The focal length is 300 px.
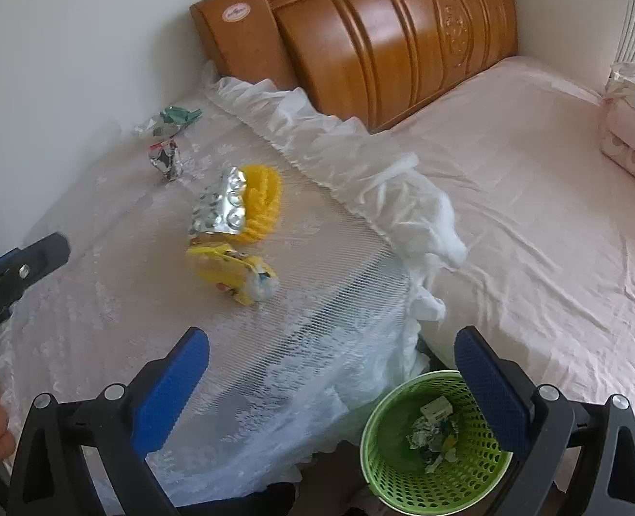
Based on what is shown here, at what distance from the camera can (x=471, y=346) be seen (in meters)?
0.096

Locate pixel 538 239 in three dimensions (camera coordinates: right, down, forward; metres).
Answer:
(0.506, -0.038, 0.549)

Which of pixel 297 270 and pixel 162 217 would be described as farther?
pixel 162 217

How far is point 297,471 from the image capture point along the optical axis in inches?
24.48

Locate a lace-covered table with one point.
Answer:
(104, 315)

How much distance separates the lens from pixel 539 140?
0.694 metres

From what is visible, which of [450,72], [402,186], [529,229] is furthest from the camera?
[450,72]

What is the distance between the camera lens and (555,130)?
2.312 ft

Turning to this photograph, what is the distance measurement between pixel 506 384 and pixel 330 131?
32.8 centimetres

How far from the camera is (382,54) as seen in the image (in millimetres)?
612

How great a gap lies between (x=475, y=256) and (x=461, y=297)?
97 mm

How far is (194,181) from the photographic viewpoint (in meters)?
0.361

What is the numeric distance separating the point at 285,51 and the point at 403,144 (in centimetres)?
40.5

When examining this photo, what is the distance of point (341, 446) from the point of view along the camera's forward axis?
2.742 feet

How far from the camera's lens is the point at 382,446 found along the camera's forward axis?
0.571 metres

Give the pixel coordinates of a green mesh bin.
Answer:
(433,446)

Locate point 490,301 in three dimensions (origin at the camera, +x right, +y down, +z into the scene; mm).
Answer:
(334, 89, 510)

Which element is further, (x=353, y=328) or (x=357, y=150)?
(x=357, y=150)

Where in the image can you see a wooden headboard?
(380, 20)

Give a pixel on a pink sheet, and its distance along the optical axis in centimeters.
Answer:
(550, 237), 54.5 centimeters

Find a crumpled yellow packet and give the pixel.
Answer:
(230, 272)

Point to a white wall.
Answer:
(66,49)

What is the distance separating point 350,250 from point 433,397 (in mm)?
513
